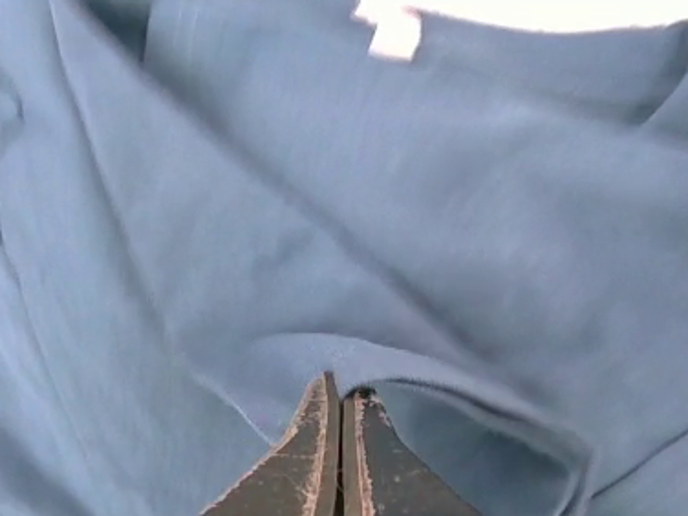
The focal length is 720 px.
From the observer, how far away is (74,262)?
223 millimetres

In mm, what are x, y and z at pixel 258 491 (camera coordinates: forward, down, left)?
(87, 29, 11)

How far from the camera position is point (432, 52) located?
0.736ft

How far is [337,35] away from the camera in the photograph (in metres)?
0.23

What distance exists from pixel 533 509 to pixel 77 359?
0.14 m

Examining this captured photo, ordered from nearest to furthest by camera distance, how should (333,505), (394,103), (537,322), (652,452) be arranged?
(333,505), (652,452), (537,322), (394,103)

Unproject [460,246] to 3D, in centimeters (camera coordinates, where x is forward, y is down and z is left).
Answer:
(20.9, -0.3, -3.4)

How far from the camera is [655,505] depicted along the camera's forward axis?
0.18 m

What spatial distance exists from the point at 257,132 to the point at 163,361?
77mm

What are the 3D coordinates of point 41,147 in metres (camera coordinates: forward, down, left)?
(0.231, -0.035, 0.097)

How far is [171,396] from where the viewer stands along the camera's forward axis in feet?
0.71

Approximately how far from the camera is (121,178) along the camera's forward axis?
8.88 inches

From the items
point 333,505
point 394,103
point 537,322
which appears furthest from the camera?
point 394,103

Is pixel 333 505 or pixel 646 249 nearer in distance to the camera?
pixel 333 505

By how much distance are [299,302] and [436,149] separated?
2.41 inches

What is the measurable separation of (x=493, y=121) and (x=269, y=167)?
7.0 cm

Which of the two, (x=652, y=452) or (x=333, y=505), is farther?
(x=652, y=452)

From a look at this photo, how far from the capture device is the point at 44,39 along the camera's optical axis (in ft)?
0.77

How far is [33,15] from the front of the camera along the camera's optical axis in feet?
0.77

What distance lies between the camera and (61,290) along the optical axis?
8.79 inches

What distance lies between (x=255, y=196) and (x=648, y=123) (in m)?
0.12

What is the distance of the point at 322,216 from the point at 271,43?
60mm

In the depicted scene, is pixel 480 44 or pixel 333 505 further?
pixel 480 44
